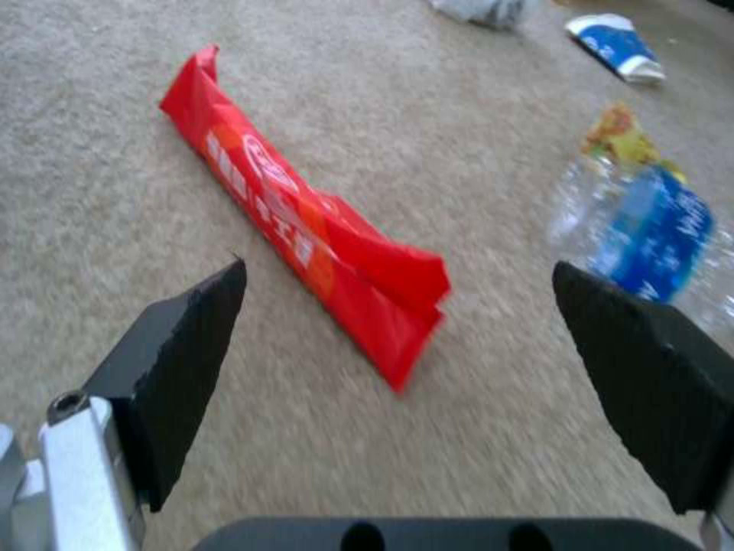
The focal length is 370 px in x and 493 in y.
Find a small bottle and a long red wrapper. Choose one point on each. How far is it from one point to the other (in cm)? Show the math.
Small bottle: pixel (651, 230), depth ≈ 22.9 cm
Long red wrapper: pixel (306, 230), depth ≈ 19.6 cm
Gap across the image ≈ 21.0 cm
Depth gap = 22.9 - 19.6 = 3.3 cm
Straight-line distance = √(gap across the image² + depth gap²) = √(21.0² + 3.3²) = 21.3 cm
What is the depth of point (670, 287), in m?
0.23
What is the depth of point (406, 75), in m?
0.39
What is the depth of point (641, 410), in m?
0.09
